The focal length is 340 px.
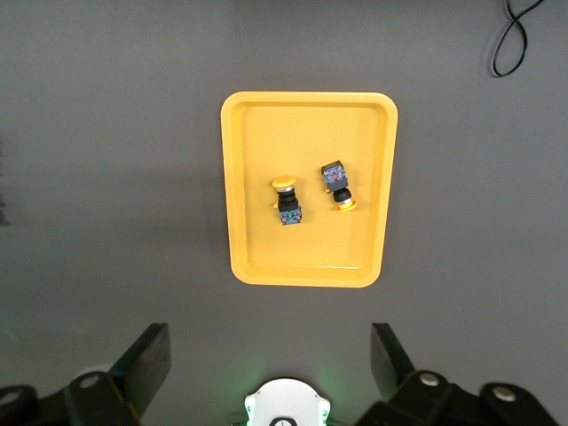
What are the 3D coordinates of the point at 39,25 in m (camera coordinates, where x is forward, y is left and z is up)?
(0.518, 0.376, 0.287)

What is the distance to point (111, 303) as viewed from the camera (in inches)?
27.57

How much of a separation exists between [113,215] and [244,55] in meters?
0.368

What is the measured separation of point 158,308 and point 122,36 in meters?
0.496

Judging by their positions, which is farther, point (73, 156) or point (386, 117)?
point (73, 156)

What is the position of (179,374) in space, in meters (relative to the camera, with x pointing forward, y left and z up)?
(0.761, 0.239, -0.357)

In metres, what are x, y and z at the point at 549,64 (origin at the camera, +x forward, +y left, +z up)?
(0.496, -0.383, 0.218)

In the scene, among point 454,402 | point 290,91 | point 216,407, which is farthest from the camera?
point 216,407

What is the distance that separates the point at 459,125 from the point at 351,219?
0.227 metres

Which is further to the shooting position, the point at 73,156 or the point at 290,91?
the point at 73,156

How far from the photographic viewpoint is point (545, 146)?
0.537 metres

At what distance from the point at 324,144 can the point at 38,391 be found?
877 mm

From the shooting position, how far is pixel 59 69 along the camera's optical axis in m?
0.540

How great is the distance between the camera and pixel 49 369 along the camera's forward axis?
2.558ft

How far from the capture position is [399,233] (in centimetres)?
60.7

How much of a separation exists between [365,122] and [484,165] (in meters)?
0.209

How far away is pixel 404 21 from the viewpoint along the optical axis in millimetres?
487

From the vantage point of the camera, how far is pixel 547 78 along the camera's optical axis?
50.3 cm

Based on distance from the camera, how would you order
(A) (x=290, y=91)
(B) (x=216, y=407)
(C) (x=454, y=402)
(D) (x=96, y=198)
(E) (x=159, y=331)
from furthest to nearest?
(B) (x=216, y=407) → (D) (x=96, y=198) → (A) (x=290, y=91) → (E) (x=159, y=331) → (C) (x=454, y=402)

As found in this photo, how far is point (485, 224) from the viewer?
590 mm

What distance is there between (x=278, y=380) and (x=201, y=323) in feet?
0.693

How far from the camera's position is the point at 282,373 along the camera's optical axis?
0.741m

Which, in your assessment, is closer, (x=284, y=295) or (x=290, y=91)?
(x=290, y=91)
